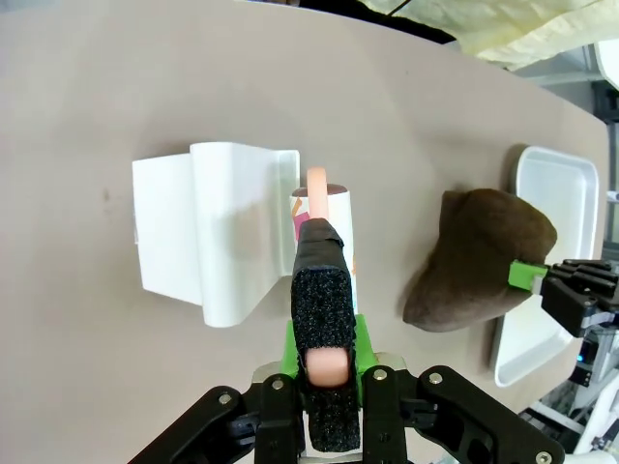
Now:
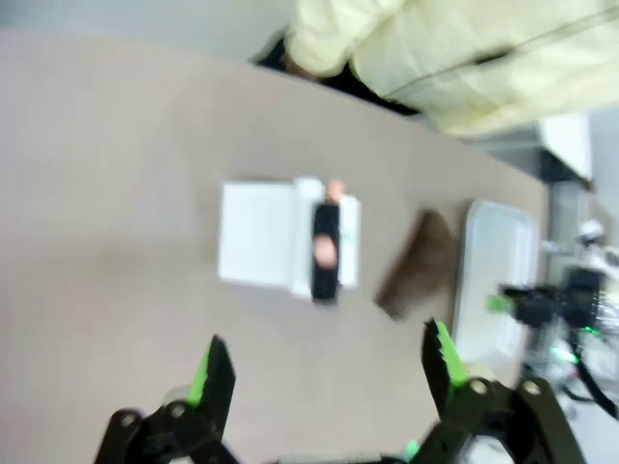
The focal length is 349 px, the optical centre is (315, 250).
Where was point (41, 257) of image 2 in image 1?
out of view
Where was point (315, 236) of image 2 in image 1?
moved
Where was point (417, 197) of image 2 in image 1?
[440, 146]
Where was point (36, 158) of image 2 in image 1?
out of view
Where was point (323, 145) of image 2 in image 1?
[281, 86]
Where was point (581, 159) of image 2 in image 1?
out of view
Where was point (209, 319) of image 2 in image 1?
[143, 341]
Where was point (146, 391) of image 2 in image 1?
[90, 422]
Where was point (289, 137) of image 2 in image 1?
[225, 83]
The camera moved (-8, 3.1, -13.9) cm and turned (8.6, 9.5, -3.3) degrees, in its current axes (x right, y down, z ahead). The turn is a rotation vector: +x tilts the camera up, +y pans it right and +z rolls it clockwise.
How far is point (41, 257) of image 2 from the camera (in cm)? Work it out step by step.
Match in image 1: out of view, so can't triangulate
Depth by eye ≈ 26.5 cm
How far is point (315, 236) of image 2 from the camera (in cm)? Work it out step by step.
Match in image 1: it moved, so can't triangulate
Depth by eye ≈ 25.8 cm
